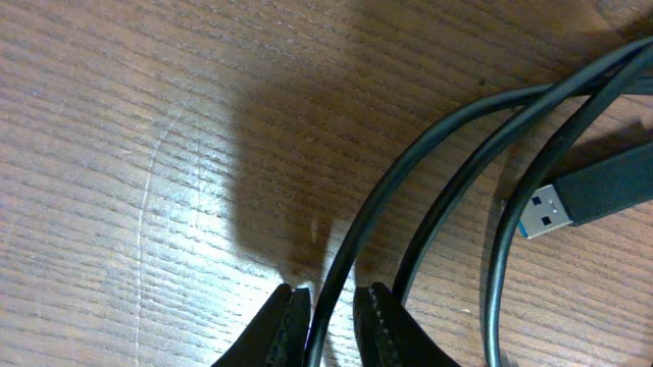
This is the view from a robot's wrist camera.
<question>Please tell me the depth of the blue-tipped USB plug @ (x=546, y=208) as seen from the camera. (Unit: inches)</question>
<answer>Somewhere near 3.8in.</answer>
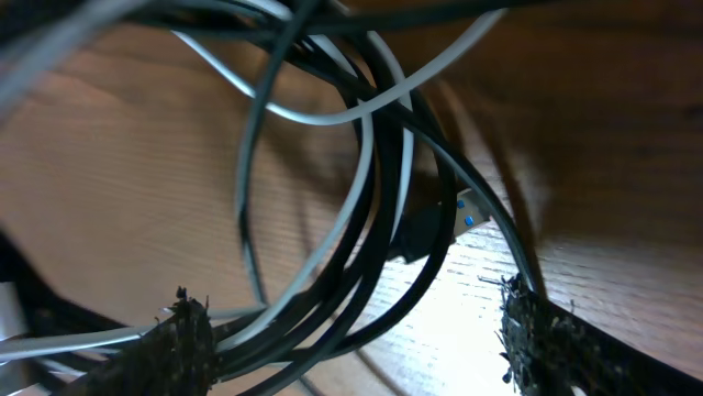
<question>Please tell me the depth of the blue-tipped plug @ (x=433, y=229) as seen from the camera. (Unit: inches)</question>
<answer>Somewhere near 4.9in.</answer>
